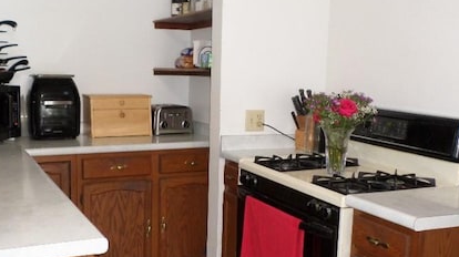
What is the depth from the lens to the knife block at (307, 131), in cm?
274.2
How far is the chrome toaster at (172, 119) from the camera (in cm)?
339.5
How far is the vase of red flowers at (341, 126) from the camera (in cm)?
213.9
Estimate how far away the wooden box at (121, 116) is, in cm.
325.2
